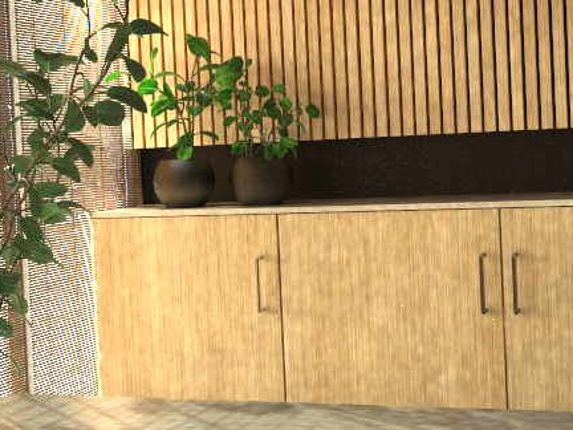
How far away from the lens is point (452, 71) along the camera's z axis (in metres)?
6.84

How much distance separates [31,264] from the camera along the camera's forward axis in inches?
250

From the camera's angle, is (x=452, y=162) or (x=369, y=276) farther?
(x=452, y=162)

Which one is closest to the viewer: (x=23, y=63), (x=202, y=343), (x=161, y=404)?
(x=161, y=404)

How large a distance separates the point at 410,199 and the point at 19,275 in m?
2.32

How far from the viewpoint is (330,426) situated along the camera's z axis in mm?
2867

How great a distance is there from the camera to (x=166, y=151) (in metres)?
7.65

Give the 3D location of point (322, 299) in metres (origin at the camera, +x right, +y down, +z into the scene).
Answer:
(0.20, 0.46, 6.52)

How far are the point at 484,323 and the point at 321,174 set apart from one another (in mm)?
1588

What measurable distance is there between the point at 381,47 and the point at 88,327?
2.39m

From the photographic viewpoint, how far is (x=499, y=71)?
6.71 meters

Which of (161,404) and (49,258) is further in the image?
(49,258)

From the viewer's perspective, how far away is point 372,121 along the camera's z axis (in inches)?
275

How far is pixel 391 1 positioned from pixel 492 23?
601 mm

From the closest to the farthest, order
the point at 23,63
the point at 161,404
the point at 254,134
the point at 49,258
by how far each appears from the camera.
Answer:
the point at 161,404, the point at 49,258, the point at 23,63, the point at 254,134

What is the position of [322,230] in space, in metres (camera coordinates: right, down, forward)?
(0.20, 0.08, 6.49)

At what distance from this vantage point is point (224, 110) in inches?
288

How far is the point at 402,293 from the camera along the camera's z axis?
20.9 ft

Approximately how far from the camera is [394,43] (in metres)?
6.90

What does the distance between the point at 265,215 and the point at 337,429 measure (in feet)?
12.5

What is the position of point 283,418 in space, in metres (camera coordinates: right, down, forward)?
(-0.01, 0.51, 2.97)

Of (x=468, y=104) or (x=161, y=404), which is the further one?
(x=468, y=104)

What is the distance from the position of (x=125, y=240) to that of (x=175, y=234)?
33 centimetres
